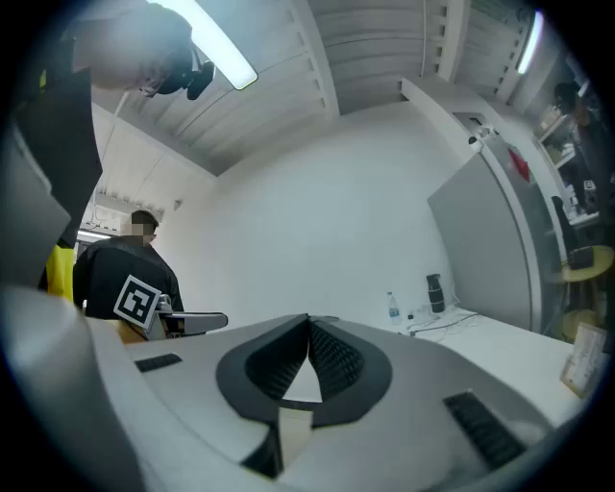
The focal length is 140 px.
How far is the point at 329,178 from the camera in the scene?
116.8cm

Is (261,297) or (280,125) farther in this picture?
(280,125)

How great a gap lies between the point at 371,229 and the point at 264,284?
0.971 metres

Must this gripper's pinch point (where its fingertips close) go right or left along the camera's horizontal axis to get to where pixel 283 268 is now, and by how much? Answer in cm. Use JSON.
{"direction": "left", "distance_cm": 19.5}

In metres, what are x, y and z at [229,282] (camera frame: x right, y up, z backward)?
(-0.807, -0.380, -1.339)

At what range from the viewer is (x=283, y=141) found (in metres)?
1.441

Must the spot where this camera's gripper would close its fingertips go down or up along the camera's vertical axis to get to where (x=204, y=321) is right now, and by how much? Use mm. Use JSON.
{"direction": "down", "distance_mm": 84}

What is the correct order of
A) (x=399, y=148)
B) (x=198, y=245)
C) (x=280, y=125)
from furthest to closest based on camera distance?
(x=198, y=245) → (x=280, y=125) → (x=399, y=148)

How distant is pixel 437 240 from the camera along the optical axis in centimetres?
82.0

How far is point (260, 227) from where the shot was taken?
4.299ft

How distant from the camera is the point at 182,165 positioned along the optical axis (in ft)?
4.786

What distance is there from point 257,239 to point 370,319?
3.745ft

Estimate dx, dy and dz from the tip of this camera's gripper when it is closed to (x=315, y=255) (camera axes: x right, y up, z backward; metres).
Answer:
(0.059, -0.020, -0.988)

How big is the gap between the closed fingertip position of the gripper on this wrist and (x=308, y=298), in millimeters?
1009

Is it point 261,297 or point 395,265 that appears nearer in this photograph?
point 395,265

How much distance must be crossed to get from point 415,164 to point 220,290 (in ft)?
7.175

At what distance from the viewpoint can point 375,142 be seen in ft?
3.546

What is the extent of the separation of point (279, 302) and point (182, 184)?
2.410 m

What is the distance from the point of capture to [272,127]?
141.6cm

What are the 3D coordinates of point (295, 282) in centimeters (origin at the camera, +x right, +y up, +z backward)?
(-10.4, -28.6, -111.2)

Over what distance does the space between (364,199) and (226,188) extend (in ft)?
5.317

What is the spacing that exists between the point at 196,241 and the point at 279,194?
4.392 ft

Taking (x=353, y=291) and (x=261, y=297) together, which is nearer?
(x=353, y=291)

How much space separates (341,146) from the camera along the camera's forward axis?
1182mm

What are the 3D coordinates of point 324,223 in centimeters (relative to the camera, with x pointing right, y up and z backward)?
(12.1, 17.3, -111.5)

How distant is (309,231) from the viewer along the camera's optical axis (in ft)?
3.751

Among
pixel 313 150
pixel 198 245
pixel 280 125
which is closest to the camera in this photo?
pixel 313 150
